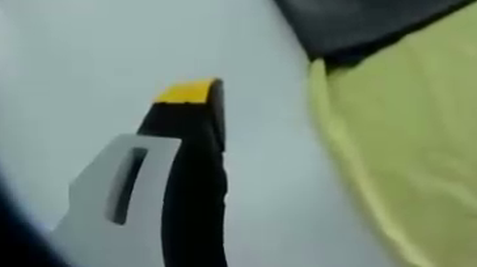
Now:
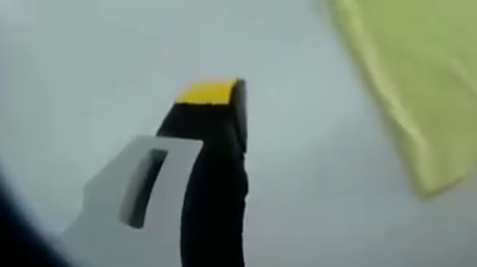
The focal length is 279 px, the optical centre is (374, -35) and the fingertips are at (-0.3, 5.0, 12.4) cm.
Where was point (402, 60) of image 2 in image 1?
[408, 200]
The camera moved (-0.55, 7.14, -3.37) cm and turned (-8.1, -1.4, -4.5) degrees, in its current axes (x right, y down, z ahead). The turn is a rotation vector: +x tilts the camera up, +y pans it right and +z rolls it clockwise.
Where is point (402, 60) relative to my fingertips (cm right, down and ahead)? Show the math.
Same point in image 1: (408, 200)
Lens distortion: too large to triangulate
Depth by eye ≈ 19.3 cm
Right of the camera ≈ 2.1 cm
Down from the camera ≈ 6.9 cm
From the fingertips = (right, down, depth) − fingertips = (2.1, 6.9, 19.3) − (-0.3, 5.0, 12.4) = (2.4, 1.9, 6.9) cm
Between the fingers? no
